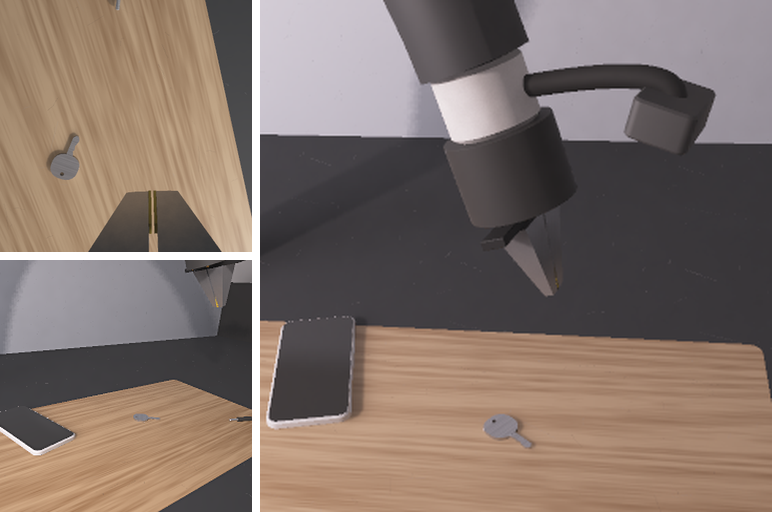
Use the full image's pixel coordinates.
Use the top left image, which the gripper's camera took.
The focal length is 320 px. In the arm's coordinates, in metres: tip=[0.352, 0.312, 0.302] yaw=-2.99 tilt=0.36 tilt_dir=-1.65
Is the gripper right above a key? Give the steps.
Key: at (66, 162)
Going straight down, the gripper lands at: (132, 93)
Offset right in the picture ≈ -0.069 m
Offset up in the picture ≈ -0.070 m
Picture right, in the arm's axes = (cos(yaw), sin(yaw)) = (cos(-2.99), sin(-2.99)) = (-0.989, -0.151)
Picture up, in the arm's axes = (-sin(yaw), cos(yaw)) = (0.151, -0.989)
Move = offset right × picture right + offset up × picture up = -0.069 × (-0.989, -0.151) + (-0.070) × (0.151, -0.989) = (0.058, 0.080) m
Goal = tip + move = (0.352, 0.312) + (0.058, 0.080) = (0.410, 0.392) m
Distance to move = √(0.058² + 0.080²) = 0.099 m
Lined up (within 0.02 m)? 0.099 ≥ 0.02, so no
